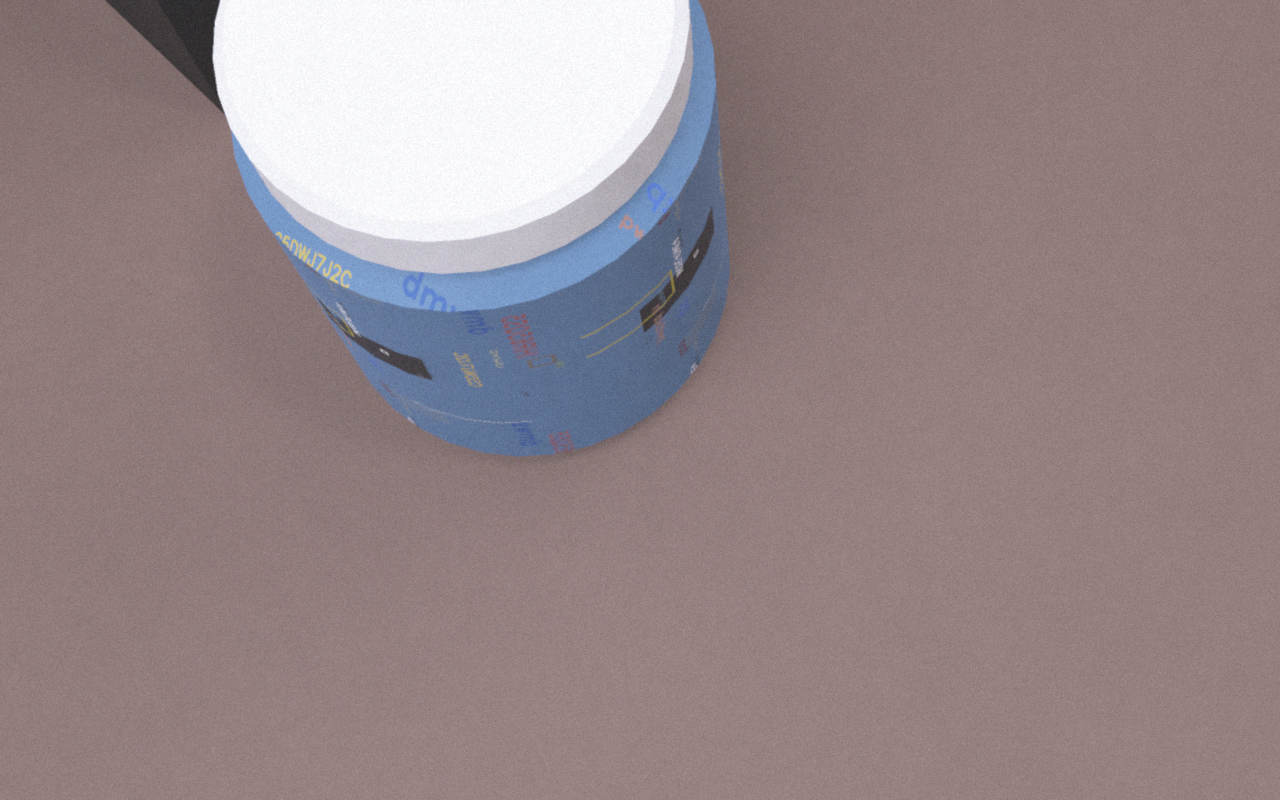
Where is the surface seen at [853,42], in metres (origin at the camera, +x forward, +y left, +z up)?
(0.353, -0.044, 0.073)

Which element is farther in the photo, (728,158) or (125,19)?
(125,19)

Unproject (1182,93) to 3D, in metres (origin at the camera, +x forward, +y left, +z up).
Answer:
(0.343, -0.108, 0.061)

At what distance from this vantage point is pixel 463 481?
328mm

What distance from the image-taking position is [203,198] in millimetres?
353

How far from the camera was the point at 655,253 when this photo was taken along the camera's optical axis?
26.7cm

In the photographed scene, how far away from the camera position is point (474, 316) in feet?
0.85

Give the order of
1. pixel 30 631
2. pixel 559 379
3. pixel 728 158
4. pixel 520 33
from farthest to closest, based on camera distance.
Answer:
1. pixel 728 158
2. pixel 30 631
3. pixel 559 379
4. pixel 520 33

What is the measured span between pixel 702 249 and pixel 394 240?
0.212ft

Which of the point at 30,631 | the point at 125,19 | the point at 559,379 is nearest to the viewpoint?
the point at 559,379

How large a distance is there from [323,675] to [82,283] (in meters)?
0.10

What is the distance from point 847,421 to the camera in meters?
0.33

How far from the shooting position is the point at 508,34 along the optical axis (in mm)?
249

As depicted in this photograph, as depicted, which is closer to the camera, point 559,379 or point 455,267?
point 455,267

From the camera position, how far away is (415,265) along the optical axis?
0.25 metres

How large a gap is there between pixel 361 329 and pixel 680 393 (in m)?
0.07

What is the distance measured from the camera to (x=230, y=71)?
0.25 metres

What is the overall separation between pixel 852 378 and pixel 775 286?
0.079ft

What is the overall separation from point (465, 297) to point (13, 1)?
17.5cm

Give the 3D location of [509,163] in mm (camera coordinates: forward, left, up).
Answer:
(242, 18, 33)

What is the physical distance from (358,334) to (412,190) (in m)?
0.05

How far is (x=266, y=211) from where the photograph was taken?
0.26m
